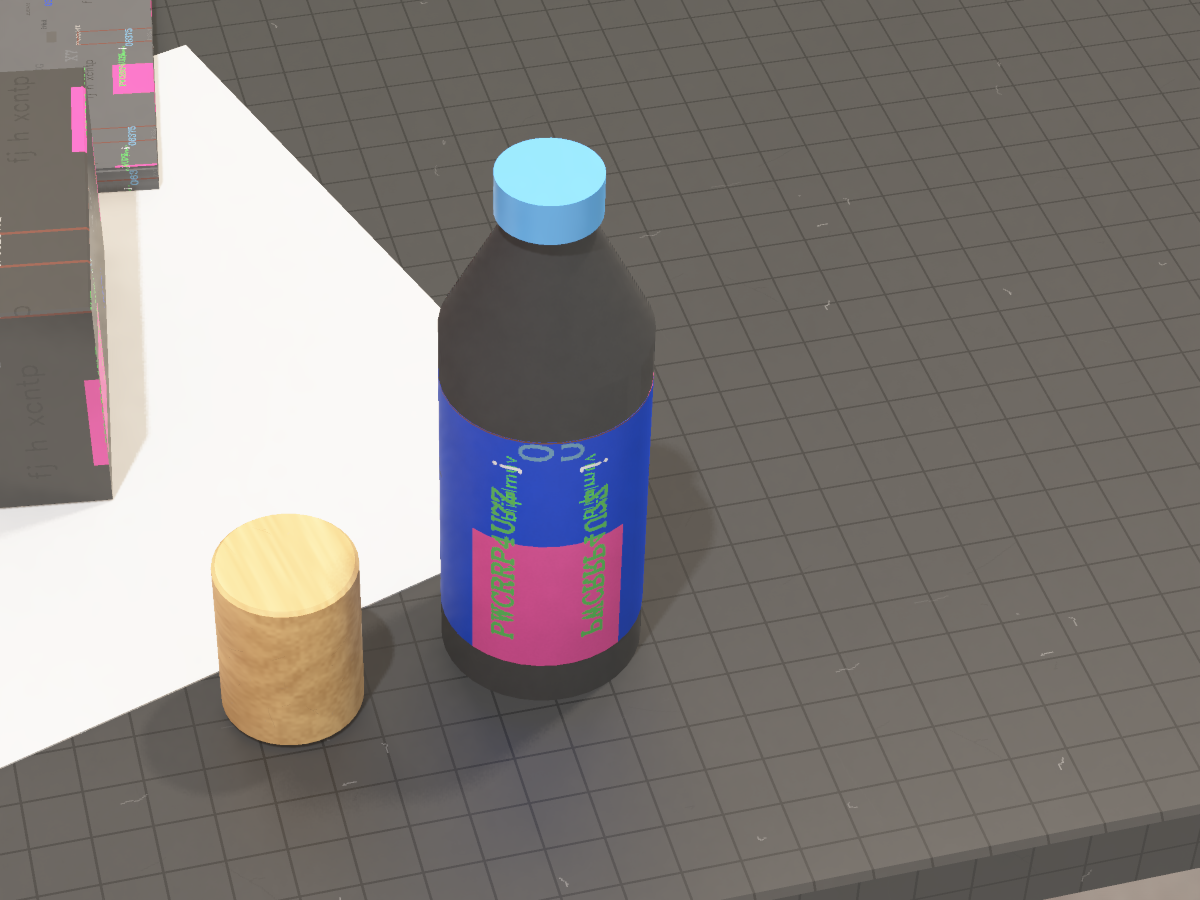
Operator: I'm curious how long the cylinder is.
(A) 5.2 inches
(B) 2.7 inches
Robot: (B) 2.7 inches
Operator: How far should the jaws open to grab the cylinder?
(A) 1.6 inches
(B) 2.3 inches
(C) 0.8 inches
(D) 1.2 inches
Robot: (A) 1.6 inches
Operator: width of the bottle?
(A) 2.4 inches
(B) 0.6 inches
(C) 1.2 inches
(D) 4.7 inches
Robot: (A) 2.4 inches
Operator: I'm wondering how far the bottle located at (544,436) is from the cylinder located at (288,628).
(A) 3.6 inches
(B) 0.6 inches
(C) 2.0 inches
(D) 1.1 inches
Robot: (A) 3.6 inches
